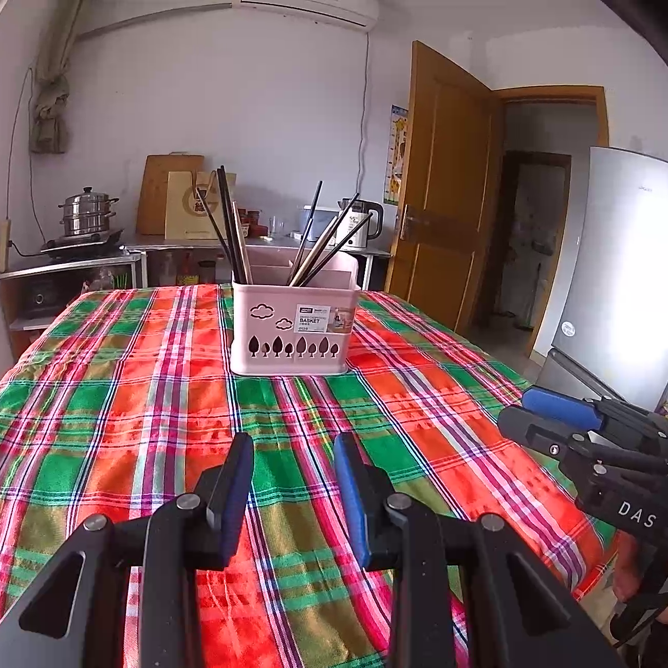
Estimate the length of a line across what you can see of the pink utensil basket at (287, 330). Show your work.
Real span ≈ 13.8 cm
Edges: (233, 311), (354, 313)
Span in pixels = √((354 − 233)² + (313 − 311)²) = 121 px
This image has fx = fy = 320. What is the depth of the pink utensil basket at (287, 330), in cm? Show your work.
Distance = focal length × real span ÷ span in pixels = 320 × 13.8 ÷ 121 = 36.5 cm
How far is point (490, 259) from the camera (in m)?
2.690
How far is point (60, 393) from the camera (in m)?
0.284
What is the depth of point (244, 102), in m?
1.249
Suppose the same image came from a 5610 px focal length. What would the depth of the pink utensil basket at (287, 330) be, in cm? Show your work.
Distance = focal length × real span ÷ span in pixels = 5610 × 13.8 ÷ 121 = 639.8 cm
